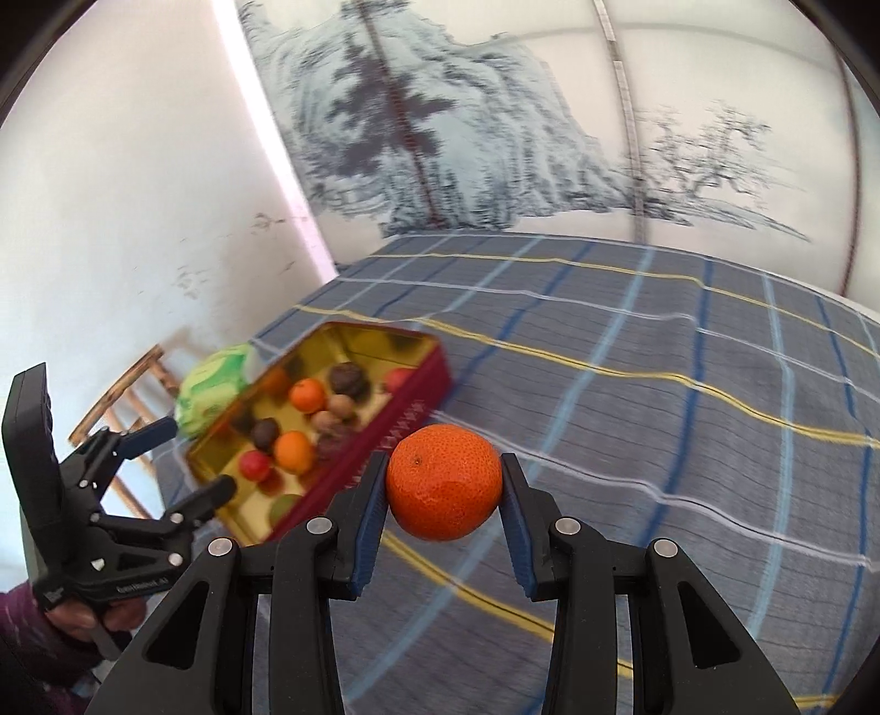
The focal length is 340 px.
### If the mandarin @ x=444, y=472 were nudged slightly to the right in the image, would the gap between it and the red fruit @ x=254, y=465 in the photo shrink?
1: no
2: yes
1

### Is the red fruit @ x=254, y=465 closer to the left or right edge of the photo?
1: right
2: left
2

### Is it correct to say that the mandarin @ x=444, y=472 sits nearer to the camera than the red fruit @ x=254, y=465?
1: yes
2: no
1

